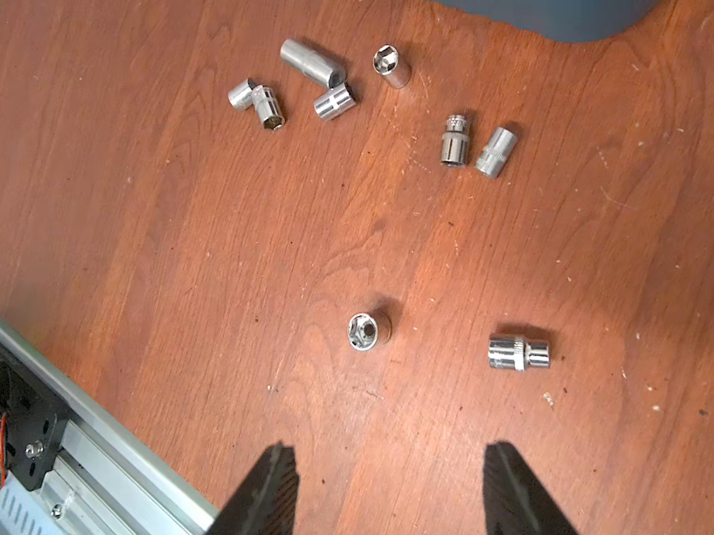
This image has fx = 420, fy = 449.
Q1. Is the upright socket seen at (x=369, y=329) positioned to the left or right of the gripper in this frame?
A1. left

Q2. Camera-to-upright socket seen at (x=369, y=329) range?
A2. 244 millimeters

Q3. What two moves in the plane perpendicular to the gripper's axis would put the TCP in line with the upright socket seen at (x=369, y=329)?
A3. 17 millimeters to the left and 68 millimeters down

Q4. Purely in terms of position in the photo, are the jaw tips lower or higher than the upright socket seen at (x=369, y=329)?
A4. lower

